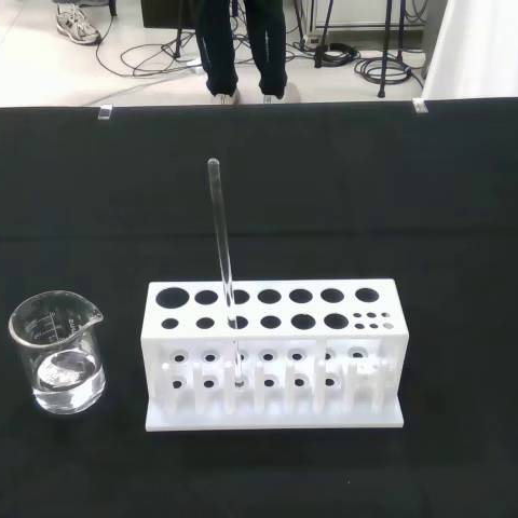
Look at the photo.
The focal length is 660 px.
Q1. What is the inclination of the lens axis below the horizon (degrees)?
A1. 40

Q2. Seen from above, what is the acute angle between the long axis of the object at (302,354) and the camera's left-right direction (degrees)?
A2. 0

